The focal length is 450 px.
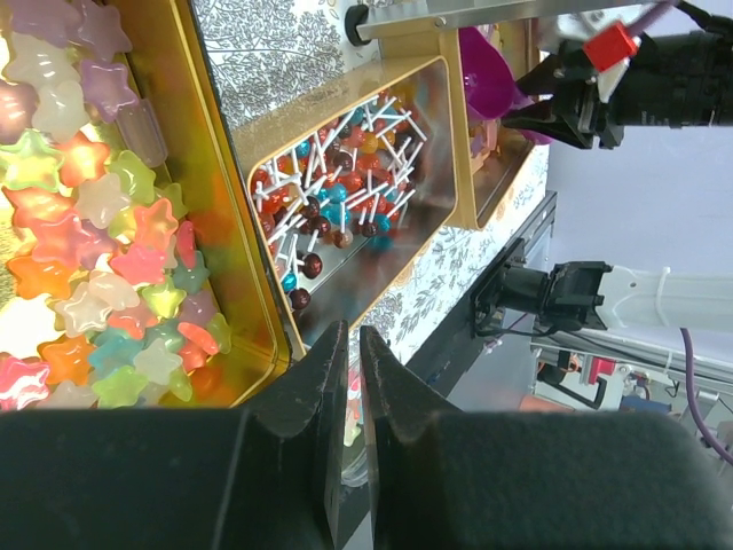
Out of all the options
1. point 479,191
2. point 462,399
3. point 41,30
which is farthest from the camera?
point 462,399

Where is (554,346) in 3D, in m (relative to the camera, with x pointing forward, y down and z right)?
(0.924, 0.139, 0.408)

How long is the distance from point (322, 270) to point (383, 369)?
0.667 feet

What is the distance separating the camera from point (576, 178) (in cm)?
79.3

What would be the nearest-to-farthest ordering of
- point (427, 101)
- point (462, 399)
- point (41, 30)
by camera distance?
point (41, 30) → point (427, 101) → point (462, 399)

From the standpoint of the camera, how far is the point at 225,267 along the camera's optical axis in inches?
8.28

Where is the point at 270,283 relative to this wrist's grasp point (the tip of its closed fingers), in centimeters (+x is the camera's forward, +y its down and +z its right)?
(4.8, -1.6, -3.7)

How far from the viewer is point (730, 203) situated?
0.69 m

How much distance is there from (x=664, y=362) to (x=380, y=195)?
30.53 inches

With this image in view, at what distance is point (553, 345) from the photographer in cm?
92.7

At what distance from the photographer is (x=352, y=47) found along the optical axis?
29.0 cm

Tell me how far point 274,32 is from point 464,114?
0.14 m

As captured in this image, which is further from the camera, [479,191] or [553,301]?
[553,301]

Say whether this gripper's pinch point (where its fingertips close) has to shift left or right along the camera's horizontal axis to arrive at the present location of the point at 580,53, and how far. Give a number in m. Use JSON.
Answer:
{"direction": "right", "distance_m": 0.122}

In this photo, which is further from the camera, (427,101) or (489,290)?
(489,290)

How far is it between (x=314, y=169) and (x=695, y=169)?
2.307 ft

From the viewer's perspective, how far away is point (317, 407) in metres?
0.08

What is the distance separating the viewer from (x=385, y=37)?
29.5cm

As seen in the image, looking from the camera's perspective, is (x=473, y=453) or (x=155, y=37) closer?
(x=473, y=453)

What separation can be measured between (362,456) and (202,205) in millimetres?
194

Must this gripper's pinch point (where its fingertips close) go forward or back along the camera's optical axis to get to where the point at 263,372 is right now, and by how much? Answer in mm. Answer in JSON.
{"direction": "forward", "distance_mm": 70}

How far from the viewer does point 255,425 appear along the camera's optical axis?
0.04 metres

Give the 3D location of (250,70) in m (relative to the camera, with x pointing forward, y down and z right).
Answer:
(0.228, -0.107, -0.055)

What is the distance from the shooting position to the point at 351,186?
0.967 feet

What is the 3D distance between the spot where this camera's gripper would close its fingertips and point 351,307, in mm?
133

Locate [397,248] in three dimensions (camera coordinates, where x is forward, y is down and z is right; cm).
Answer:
(32.3, -2.2, 2.9)

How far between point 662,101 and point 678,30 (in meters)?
0.47
